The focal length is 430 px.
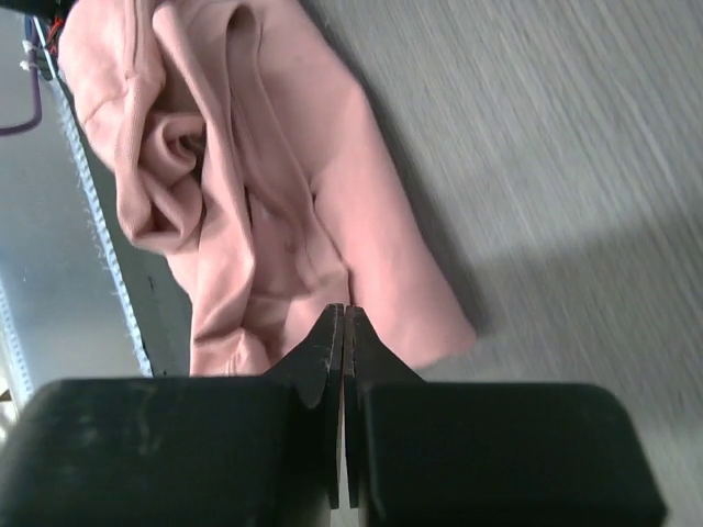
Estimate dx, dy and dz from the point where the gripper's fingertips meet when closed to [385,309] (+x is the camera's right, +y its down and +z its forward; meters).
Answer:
(0.017, 0.003, 0.042)

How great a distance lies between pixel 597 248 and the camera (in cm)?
17.3

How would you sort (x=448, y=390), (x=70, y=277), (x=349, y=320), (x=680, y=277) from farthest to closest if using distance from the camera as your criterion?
1. (x=70, y=277)
2. (x=680, y=277)
3. (x=349, y=320)
4. (x=448, y=390)

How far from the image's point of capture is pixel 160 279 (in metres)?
0.37

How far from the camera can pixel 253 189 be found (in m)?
0.21

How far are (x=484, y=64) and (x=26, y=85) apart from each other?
524mm

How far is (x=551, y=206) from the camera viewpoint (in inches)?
7.12

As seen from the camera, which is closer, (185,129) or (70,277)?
(185,129)

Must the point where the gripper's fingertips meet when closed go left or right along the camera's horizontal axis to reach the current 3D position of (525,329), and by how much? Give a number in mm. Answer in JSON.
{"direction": "right", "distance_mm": 81}

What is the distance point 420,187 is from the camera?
216mm

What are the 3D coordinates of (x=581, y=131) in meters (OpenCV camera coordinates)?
(0.091, -0.053, 0.171)

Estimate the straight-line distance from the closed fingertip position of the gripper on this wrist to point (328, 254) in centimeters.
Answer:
6.5

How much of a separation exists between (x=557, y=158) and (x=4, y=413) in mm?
1121

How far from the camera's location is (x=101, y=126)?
0.669 ft

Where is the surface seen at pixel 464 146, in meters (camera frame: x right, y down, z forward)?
(0.051, -0.054, 0.199)

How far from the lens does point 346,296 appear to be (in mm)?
201

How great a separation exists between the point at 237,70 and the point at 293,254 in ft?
0.32

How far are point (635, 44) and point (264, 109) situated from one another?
16.1 cm

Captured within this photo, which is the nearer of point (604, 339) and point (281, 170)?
point (604, 339)

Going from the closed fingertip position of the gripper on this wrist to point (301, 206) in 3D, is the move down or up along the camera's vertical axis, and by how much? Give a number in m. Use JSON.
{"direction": "up", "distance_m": 0.046}

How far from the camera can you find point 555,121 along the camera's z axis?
6.91 inches

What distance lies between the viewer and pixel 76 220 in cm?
44.9

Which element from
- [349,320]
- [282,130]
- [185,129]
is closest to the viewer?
[349,320]

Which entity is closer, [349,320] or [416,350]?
[349,320]

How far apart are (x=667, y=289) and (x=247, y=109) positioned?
0.20m

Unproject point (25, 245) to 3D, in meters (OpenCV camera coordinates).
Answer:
(-0.419, -0.023, 0.545)
